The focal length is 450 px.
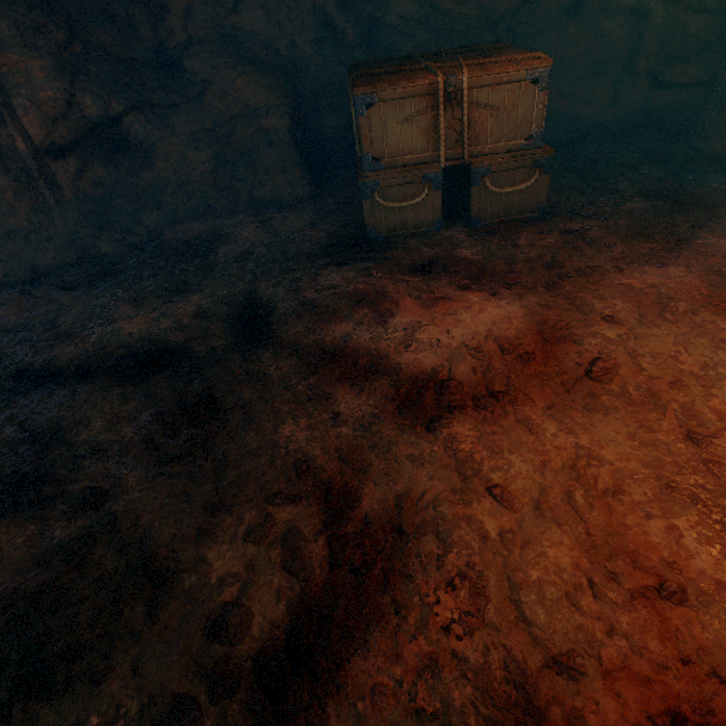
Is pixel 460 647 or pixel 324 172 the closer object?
pixel 460 647

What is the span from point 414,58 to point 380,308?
3636mm

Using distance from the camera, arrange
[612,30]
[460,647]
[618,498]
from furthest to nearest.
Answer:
[612,30]
[618,498]
[460,647]

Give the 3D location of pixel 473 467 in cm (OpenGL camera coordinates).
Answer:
(69, -65, -285)

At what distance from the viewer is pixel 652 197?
219 inches

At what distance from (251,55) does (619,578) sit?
27.9ft

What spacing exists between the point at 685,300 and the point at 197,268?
5.41 m

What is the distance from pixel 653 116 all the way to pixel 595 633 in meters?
8.40

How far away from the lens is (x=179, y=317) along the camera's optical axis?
15.7ft

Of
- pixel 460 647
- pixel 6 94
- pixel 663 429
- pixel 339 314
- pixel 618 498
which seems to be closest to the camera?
pixel 460 647

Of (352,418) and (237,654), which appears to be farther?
(352,418)

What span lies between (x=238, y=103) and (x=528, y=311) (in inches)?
231

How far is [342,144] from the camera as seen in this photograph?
7.89m

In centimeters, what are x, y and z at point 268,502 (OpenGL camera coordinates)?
(-60, -88, -287)

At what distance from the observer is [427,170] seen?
201 inches

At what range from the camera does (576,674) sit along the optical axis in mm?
1984

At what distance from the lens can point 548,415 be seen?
126 inches

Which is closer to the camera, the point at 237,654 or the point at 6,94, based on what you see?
the point at 237,654

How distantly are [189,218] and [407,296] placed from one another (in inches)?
175

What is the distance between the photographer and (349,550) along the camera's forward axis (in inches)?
104

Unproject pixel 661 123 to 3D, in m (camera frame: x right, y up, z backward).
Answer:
(4.94, 3.97, -7.27)

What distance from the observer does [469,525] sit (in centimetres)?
254

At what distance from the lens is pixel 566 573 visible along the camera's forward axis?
7.58 feet
